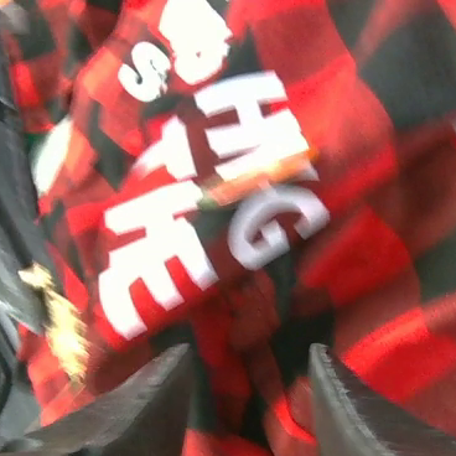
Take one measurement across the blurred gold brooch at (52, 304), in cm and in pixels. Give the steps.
Physical span ≈ 4.5 cm
Opposite edges: (34, 263), (85, 376)
Apparent span = sqrt((85 - 34)^2 + (376 - 263)^2) = 124 px
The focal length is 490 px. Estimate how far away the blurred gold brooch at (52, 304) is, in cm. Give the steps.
Depth = focal length * physical span / apparent span = 490 * 4.5 / 124 = 17.8 cm
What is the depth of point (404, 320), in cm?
15.9
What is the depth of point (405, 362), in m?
0.16
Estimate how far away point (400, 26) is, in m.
0.17
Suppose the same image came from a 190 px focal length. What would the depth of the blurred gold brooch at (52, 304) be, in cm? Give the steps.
Depth = focal length * physical span / apparent span = 190 * 4.5 / 124 = 6.9 cm
